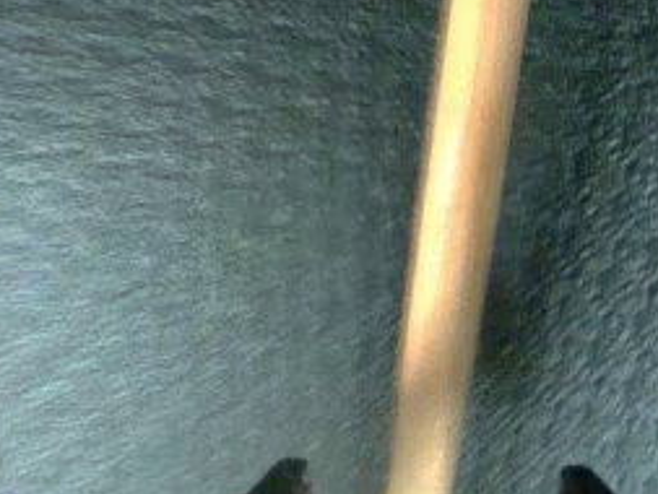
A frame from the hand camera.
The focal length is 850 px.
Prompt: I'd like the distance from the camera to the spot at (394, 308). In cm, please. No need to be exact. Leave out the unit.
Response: 11

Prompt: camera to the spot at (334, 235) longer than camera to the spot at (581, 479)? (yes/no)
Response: Yes

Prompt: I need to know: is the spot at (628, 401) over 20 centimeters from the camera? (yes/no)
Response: No

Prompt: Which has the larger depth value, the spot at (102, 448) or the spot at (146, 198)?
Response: spot at (102, 448)

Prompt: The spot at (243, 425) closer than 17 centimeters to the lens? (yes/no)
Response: Yes

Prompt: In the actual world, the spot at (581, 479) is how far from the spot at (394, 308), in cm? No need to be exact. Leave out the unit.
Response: 3

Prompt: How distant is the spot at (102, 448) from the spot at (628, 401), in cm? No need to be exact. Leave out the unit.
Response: 8

